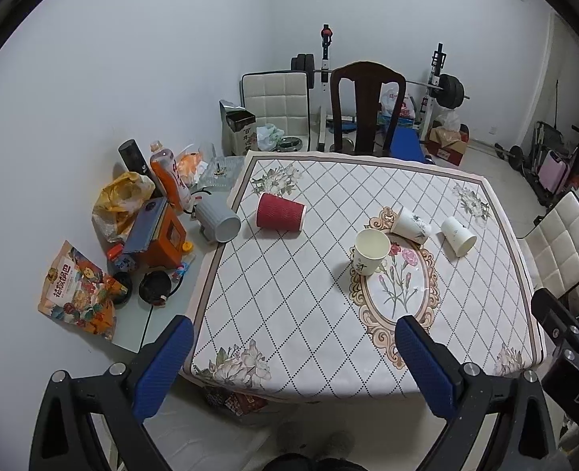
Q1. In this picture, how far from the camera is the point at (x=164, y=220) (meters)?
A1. 0.508m.

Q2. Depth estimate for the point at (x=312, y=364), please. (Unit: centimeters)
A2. 41.1cm.

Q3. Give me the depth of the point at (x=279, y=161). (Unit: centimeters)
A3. 79.2cm.

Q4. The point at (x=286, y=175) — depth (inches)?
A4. 29.3in.

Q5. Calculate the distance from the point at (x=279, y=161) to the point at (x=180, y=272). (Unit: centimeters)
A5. 47.4cm.

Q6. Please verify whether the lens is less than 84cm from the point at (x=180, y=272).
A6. Yes.

